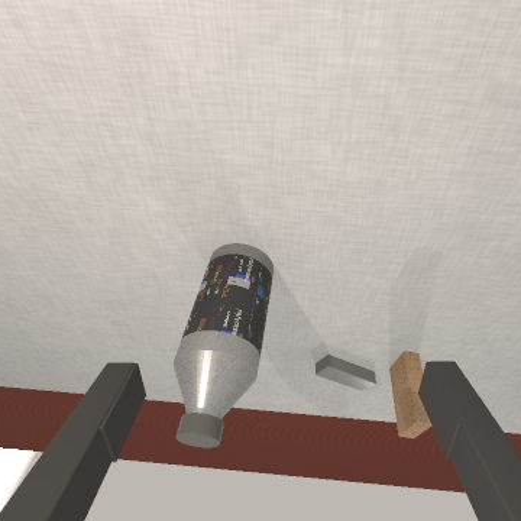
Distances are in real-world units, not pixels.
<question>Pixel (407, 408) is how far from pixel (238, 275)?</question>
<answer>10.5 inches</answer>
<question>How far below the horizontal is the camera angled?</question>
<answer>44 deg</answer>
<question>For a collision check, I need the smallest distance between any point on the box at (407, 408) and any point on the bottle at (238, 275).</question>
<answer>8.2 inches</answer>
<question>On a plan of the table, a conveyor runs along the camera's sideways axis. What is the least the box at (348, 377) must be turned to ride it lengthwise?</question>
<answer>26 deg</answer>
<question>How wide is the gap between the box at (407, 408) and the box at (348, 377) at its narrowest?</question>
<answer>0.9 inches</answer>
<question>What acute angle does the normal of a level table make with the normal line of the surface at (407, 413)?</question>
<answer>89 deg</answer>
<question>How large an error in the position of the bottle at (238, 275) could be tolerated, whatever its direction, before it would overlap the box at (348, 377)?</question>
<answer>6.2 inches</answer>
